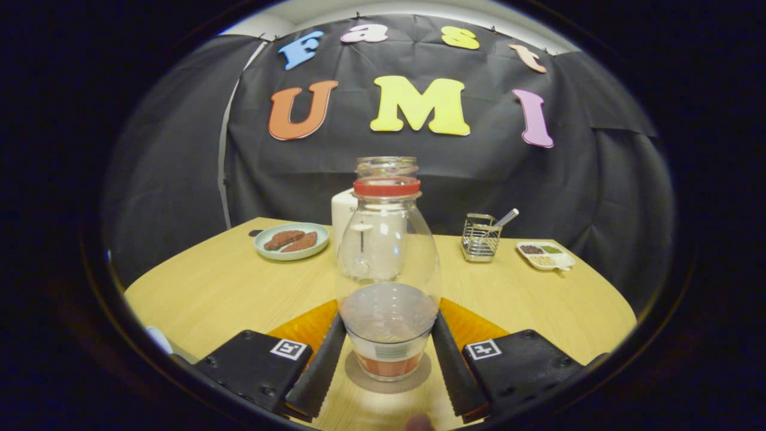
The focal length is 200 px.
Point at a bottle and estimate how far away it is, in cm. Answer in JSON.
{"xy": [386, 259], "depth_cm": 8.9}
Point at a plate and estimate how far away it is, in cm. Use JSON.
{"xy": [275, 255], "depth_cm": 37.4}
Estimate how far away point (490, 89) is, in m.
0.483
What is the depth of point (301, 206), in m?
0.671
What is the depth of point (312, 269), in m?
0.365
